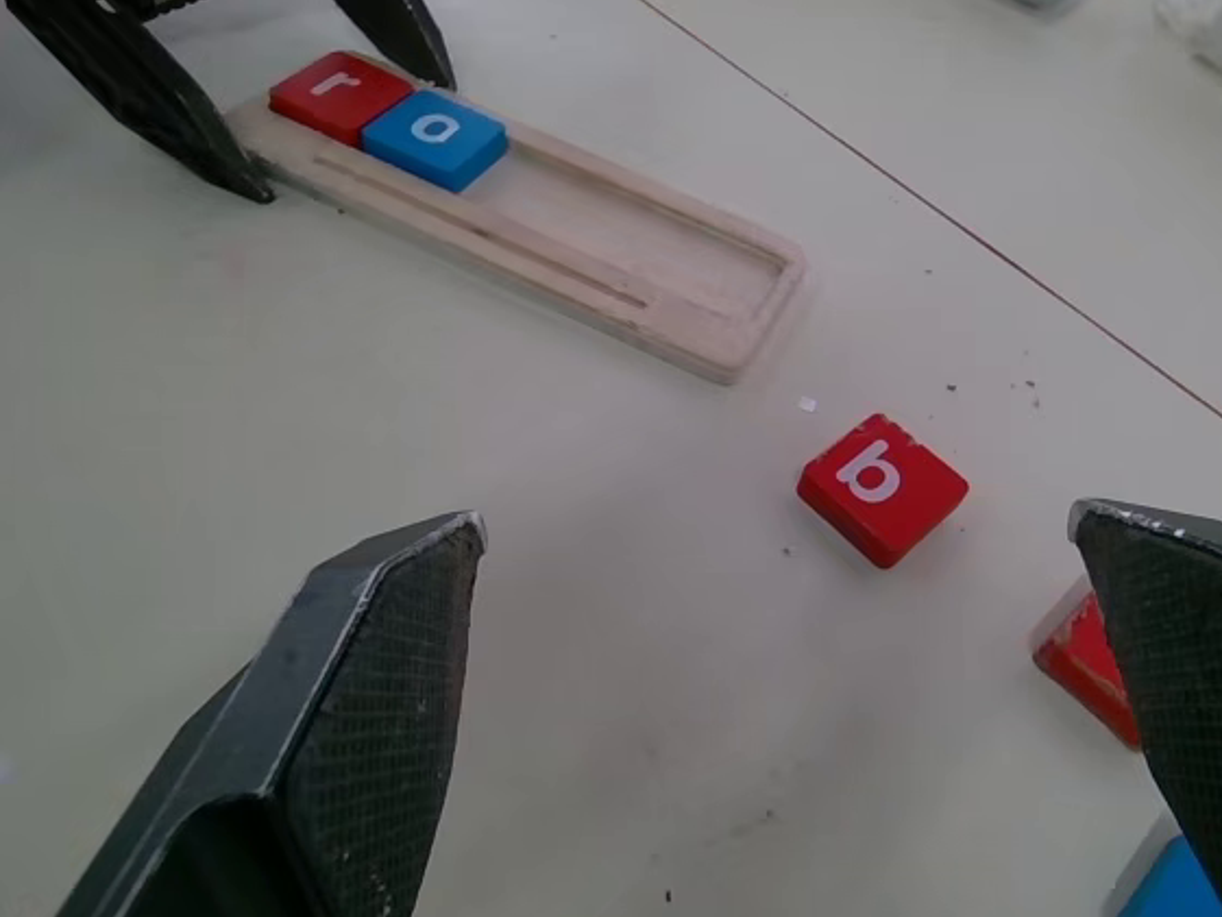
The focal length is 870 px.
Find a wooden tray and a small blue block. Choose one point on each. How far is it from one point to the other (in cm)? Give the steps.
Wooden tray: at (656, 266), depth ≈ 24.4 cm
Small blue block: at (432, 136), depth ≈ 24.8 cm
Offset across the image ≈ 7.6 cm
Depth offset = 24.8 − 24.4 = 0.4 cm
Distance = √(offset across the image² + depth offset²) = √(7.6² + 0.4²) = 7.6 cm
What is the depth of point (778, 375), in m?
0.230
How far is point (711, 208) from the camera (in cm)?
25.8
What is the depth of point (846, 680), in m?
0.184
